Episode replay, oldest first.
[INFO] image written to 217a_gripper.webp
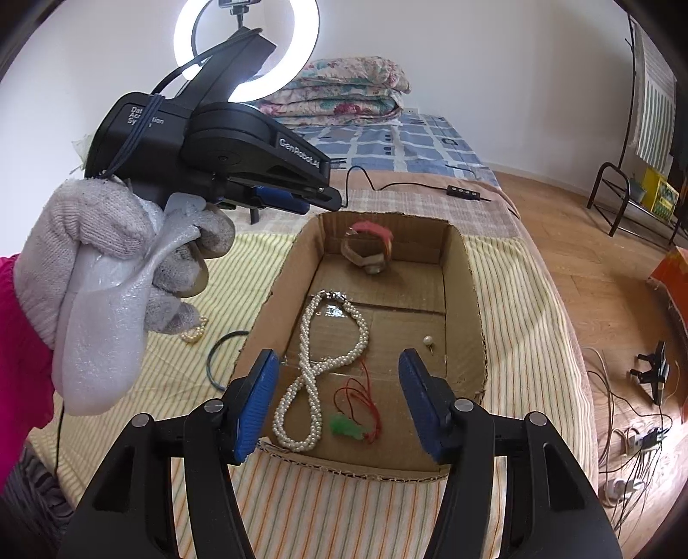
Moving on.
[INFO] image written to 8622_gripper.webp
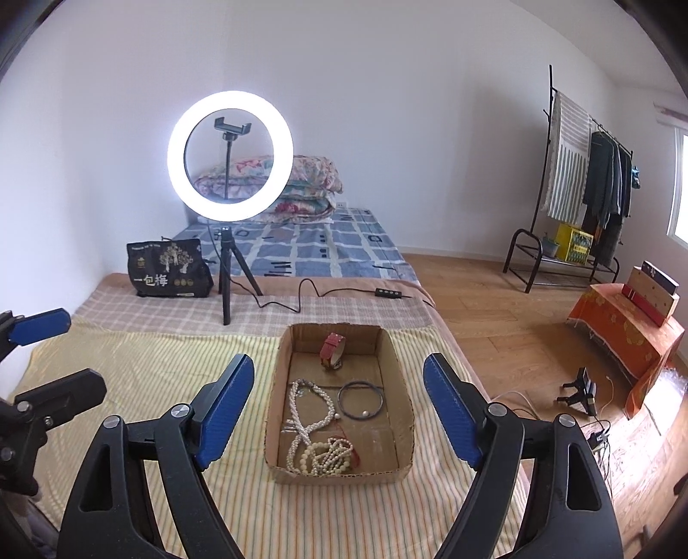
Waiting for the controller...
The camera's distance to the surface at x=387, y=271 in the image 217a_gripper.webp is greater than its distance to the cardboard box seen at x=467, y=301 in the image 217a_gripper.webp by 9.5 cm.
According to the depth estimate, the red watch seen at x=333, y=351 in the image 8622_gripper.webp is 40.1 cm from the camera.
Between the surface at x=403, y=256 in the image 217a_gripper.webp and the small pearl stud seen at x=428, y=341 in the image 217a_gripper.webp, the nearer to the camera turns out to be the small pearl stud seen at x=428, y=341 in the image 217a_gripper.webp.
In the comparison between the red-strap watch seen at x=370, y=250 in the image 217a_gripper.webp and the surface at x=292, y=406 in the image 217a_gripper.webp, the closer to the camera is the surface at x=292, y=406 in the image 217a_gripper.webp.
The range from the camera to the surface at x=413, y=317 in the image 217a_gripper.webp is 26.3 cm.
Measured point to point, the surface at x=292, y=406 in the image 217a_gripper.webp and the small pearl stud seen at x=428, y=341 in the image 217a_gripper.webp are 13.9 cm apart.
